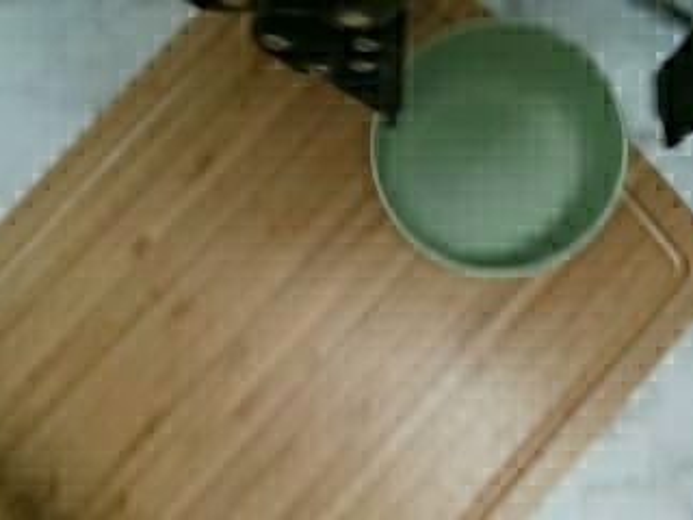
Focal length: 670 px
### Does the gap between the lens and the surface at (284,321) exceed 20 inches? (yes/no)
no

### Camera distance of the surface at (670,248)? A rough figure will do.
approximately 13 inches

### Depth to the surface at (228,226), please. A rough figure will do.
approximately 14 inches

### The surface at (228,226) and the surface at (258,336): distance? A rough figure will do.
approximately 2 inches

